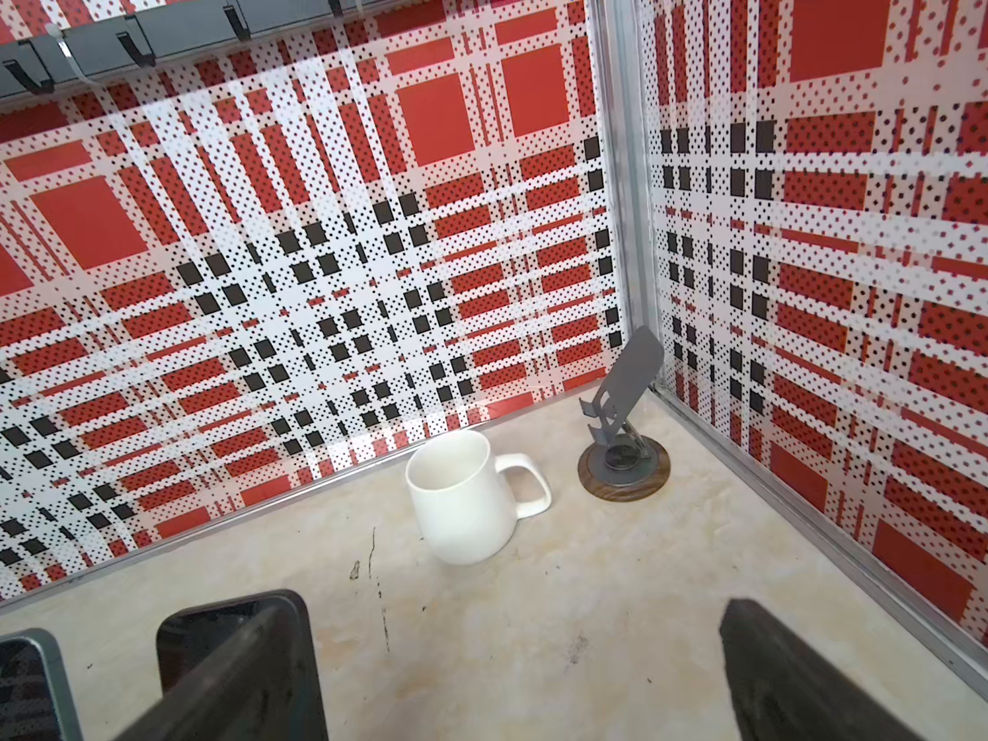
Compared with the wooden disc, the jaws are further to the left in the image.
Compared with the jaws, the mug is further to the left in the image.
